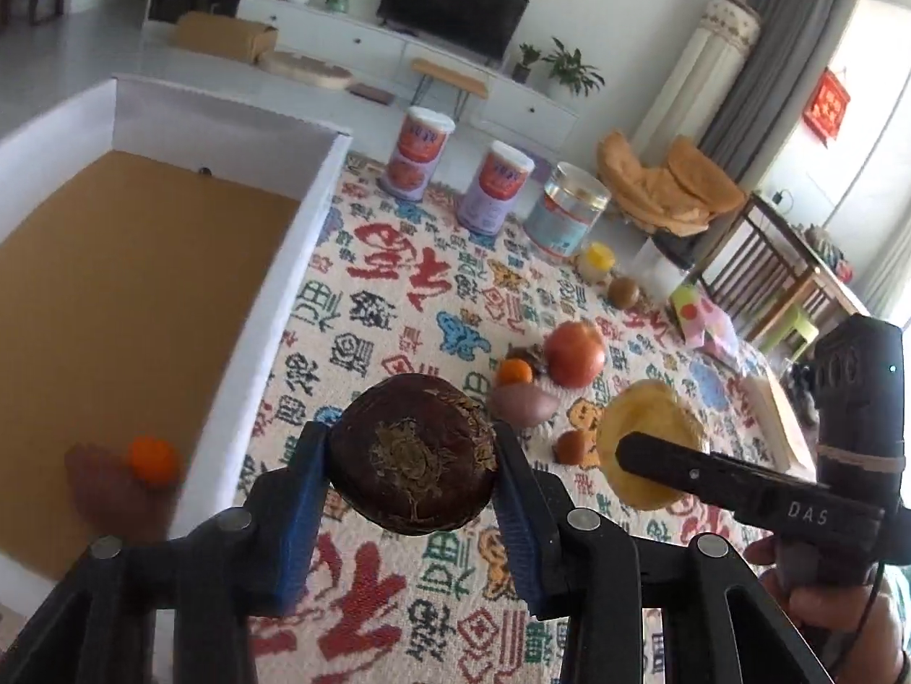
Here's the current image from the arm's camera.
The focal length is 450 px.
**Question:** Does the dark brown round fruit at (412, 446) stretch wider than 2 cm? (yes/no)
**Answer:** Yes.

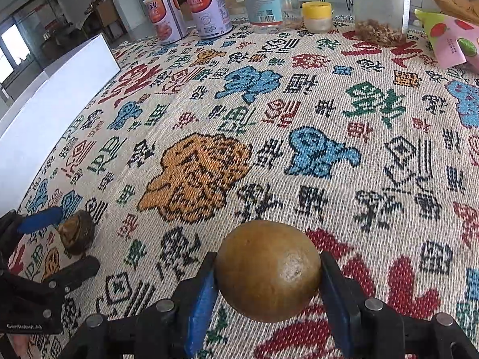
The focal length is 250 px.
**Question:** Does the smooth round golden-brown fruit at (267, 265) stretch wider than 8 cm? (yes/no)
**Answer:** No.

